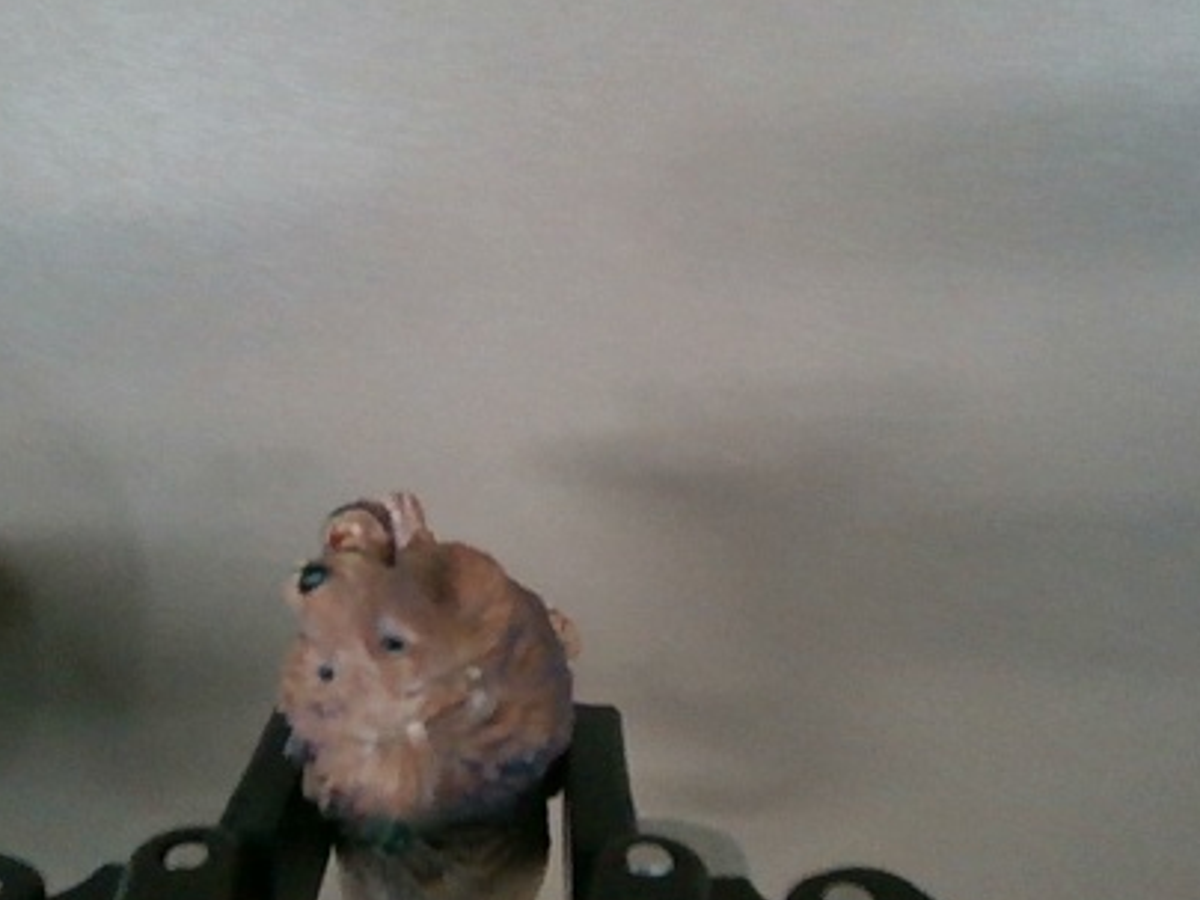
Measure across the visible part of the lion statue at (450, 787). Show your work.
Actual span ~ 2.7 cm
Edges: (304, 787), (542, 787)
Span in the image = 542 - 304 = 238 px
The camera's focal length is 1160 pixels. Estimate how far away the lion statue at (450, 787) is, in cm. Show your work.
Depth = focal length * actual span / span in the image = 1160 * 2.7 / 238 = 13.2 cm
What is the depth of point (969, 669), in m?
0.24
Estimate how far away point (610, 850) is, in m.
0.12
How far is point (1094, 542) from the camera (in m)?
0.23
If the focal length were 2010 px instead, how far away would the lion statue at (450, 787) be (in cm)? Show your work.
Depth = focal length * actual span / span in the image = 2010 * 2.7 / 238 = 22.8 cm
